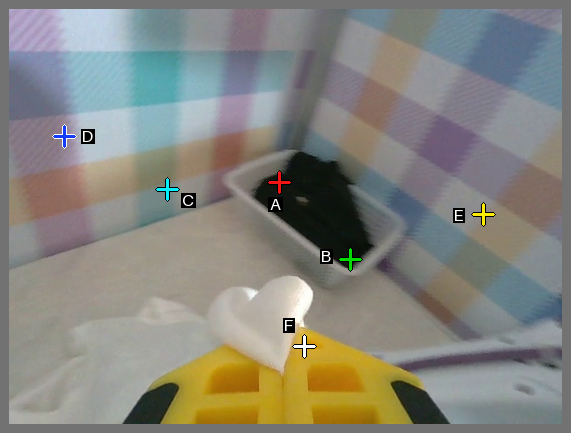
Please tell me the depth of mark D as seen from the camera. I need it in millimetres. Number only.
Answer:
502
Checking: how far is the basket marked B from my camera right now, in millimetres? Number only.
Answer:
699
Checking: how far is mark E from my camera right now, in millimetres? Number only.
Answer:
640
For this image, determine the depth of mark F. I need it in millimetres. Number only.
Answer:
80
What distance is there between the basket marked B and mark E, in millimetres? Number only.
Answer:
265
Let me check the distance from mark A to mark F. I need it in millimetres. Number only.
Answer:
740
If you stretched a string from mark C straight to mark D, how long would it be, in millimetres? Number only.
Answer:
232
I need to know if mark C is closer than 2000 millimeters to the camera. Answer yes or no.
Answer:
yes
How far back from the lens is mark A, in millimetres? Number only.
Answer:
811
